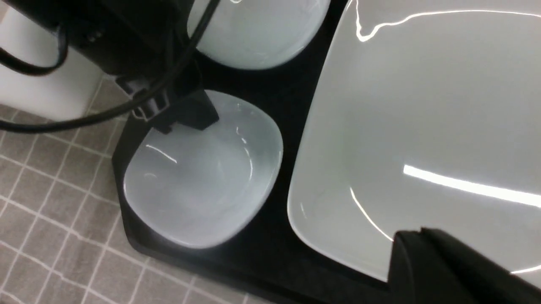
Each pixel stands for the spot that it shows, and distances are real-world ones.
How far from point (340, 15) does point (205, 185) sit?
0.194m

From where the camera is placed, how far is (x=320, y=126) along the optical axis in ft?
1.064

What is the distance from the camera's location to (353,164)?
0.308 metres

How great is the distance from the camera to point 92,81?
1.313ft

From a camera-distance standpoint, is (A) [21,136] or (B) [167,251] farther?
(A) [21,136]

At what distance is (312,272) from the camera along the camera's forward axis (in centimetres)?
29.4

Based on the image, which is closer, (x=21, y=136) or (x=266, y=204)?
(x=266, y=204)

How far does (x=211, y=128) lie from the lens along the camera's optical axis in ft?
1.090

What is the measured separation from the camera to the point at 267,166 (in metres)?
0.310

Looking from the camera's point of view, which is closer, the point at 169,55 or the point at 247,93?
the point at 169,55

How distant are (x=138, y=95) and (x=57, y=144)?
0.680 feet

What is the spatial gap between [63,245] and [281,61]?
27.0 cm

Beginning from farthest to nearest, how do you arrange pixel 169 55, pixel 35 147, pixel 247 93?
pixel 35 147
pixel 247 93
pixel 169 55

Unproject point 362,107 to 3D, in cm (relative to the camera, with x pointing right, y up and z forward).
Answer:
(7.0, 4.3, 31.9)

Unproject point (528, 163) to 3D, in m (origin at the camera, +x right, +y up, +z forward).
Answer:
(0.176, -0.003, 0.271)

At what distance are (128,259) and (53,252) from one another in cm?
8.5

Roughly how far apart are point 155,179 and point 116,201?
0.070 metres

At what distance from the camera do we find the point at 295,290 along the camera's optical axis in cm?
29.5

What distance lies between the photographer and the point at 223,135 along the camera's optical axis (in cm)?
33.1

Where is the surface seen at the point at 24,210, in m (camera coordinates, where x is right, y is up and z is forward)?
(-0.260, -0.053, 0.394)

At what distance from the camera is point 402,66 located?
318 millimetres

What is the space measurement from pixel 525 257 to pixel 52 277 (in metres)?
0.395

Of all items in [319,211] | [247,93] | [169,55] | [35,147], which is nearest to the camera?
[169,55]
